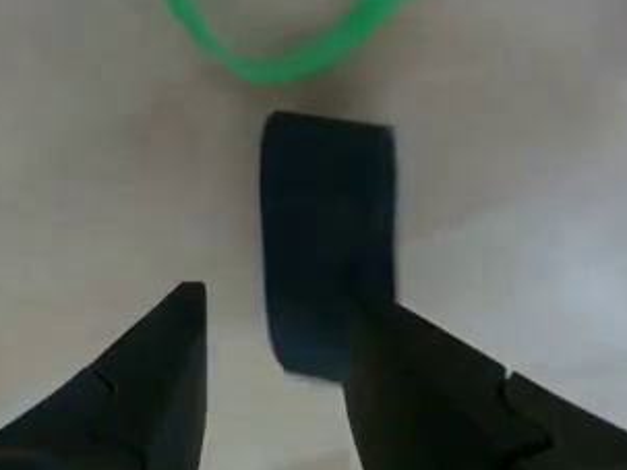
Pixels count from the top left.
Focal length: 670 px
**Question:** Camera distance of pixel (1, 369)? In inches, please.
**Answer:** Somewhere near 5.3 in.

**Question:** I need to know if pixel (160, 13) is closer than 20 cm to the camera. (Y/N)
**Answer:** Y

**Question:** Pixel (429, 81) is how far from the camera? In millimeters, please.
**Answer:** 115 mm.

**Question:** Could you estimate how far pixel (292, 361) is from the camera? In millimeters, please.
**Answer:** I'd say 120 mm.

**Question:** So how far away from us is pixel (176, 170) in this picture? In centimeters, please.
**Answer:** I'd say 11.7 cm.

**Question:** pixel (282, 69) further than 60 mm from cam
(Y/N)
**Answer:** Y

